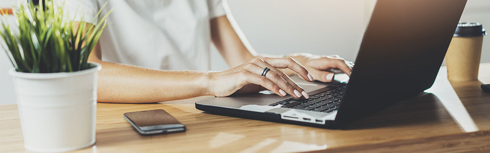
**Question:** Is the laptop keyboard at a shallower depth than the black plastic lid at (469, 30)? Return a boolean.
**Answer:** true

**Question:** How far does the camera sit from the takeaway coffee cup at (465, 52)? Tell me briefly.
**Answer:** 1.71 metres, roughly.

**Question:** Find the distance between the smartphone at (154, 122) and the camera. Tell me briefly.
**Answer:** Roughly 1.24 metres.

